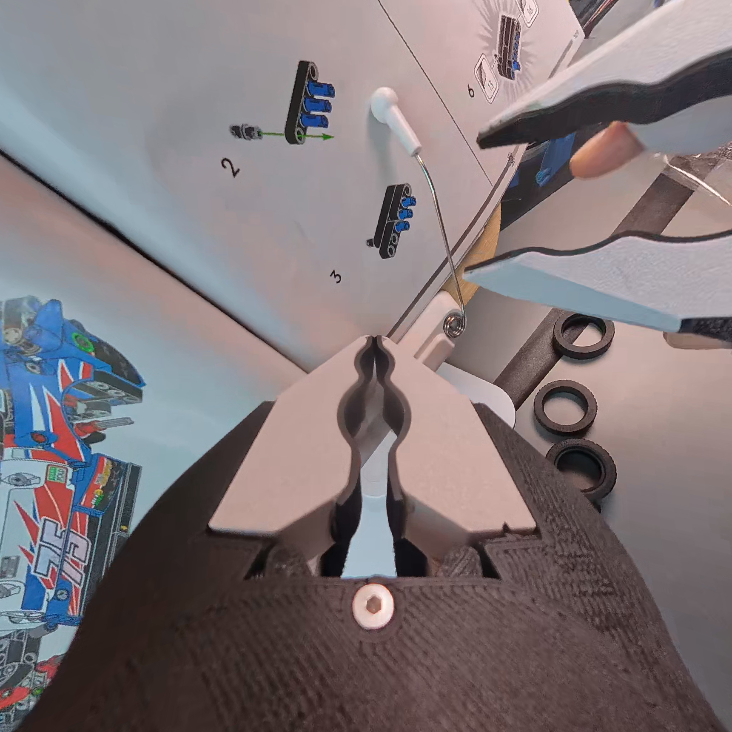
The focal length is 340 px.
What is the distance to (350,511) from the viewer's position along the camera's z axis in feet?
0.24

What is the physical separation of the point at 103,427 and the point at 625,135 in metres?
0.20

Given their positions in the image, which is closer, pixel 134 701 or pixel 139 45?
pixel 134 701

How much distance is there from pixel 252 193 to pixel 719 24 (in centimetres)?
12.2

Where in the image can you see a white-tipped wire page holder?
(391, 114)

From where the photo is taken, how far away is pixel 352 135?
4.88 inches

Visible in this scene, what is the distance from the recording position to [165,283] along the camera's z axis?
106 millimetres

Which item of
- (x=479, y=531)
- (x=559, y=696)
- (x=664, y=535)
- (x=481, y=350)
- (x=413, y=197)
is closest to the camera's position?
(x=559, y=696)

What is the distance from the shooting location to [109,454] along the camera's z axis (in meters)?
0.12

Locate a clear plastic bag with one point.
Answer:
(710, 176)

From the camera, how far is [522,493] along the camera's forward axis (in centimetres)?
7.0

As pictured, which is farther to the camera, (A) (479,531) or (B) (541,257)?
(B) (541,257)

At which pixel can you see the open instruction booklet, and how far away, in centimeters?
[215, 96], 9.9 centimeters

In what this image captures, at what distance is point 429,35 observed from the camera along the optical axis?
13.7cm

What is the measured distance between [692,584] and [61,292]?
332 mm

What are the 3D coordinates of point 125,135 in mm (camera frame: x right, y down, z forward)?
(-61, -59, 91)

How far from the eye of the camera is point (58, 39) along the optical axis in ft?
0.27

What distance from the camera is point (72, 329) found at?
9.5cm

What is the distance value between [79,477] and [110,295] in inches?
2.56

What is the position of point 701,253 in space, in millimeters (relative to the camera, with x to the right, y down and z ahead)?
(79, -26, 78)
